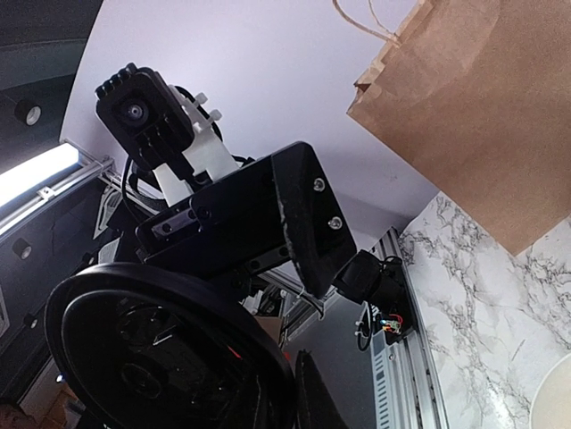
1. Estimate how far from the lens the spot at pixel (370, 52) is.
55.5 centimeters.
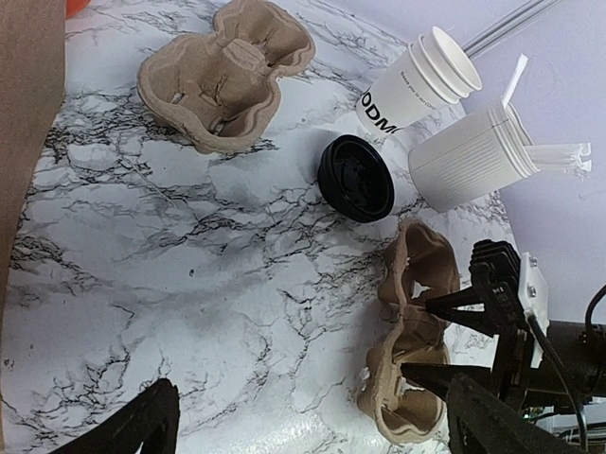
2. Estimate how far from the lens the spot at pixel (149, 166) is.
21.7 centimeters.
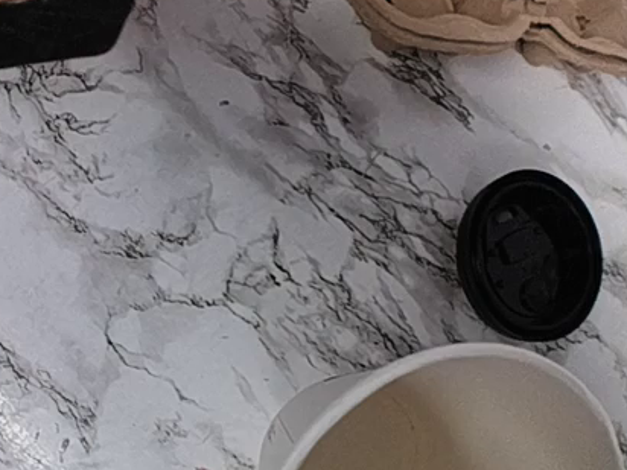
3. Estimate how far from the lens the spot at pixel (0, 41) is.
6.5 centimeters.
